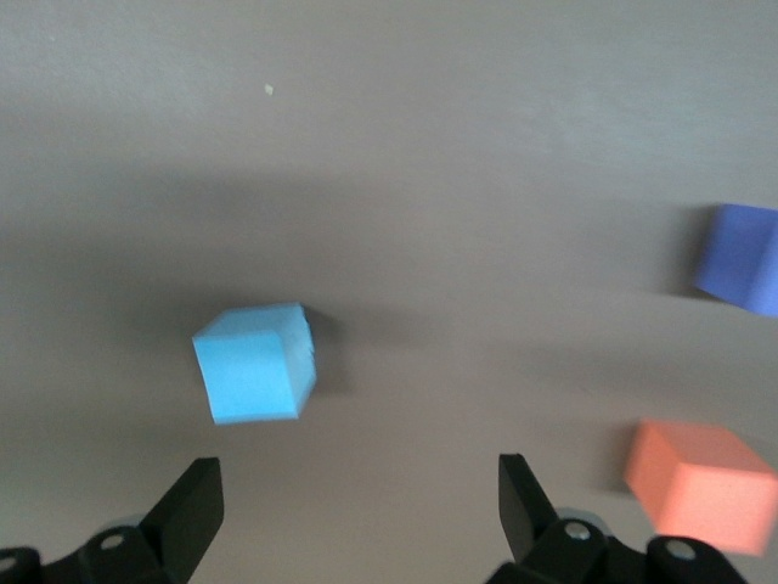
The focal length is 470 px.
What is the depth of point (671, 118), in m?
0.296
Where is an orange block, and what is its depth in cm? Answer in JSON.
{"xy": [703, 483], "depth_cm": 30.4}
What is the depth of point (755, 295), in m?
0.270
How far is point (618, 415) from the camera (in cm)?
35.7
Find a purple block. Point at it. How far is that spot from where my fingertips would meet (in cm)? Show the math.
Where the fingertips would meet: pixel (361, 465), depth: about 16.4 cm
Purple block: pixel (742, 257), depth: about 28.3 cm
Forward = object depth - fingertip depth = 28.3 - 16.4 = 11.9 cm
Right of the fingertips: about 22.4 cm
Down from the fingertips: about -8.2 cm
Distance = sqrt(forward^2 + right^2 + down^2) = sqrt(11.9^2 + 22.4^2 + (-8.2)^2) = 26.7 cm
